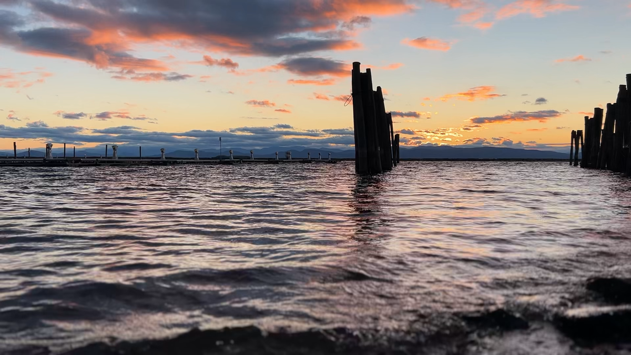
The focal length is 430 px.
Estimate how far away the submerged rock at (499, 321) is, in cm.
252.7
